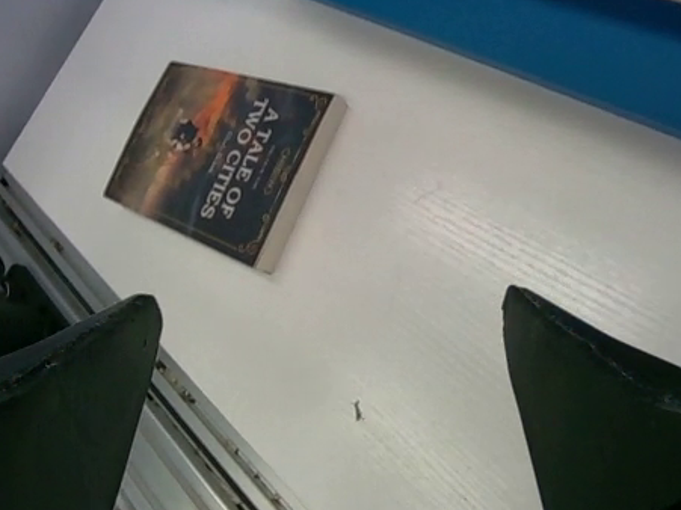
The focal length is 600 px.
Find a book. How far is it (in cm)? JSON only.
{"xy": [224, 153], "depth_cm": 48.7}
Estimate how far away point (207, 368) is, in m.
0.456
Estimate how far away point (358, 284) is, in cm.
41.1
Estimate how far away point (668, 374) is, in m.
0.087
